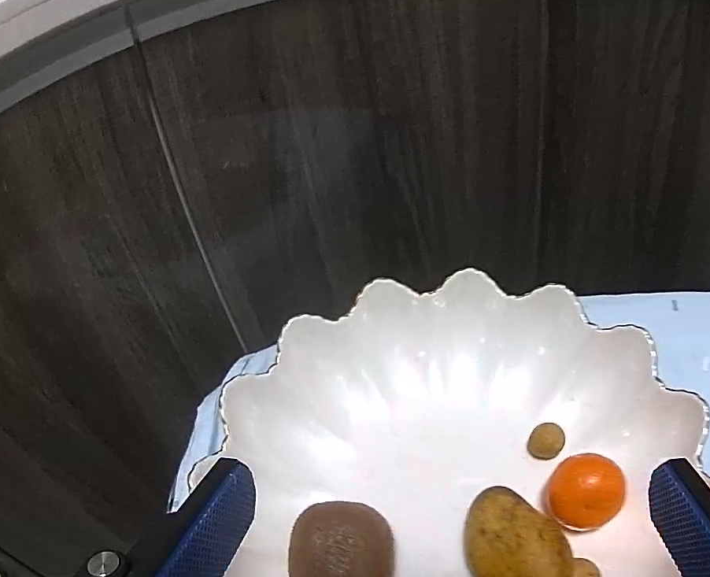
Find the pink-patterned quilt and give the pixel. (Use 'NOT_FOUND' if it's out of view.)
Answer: NOT_FOUND
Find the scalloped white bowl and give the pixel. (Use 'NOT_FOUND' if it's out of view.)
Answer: <457, 356>
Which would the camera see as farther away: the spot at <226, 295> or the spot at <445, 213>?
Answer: the spot at <445, 213>
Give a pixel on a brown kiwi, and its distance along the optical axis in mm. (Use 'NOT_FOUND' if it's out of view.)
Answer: <341, 558>, 205 mm
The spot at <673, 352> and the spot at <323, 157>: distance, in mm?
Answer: about 344 mm
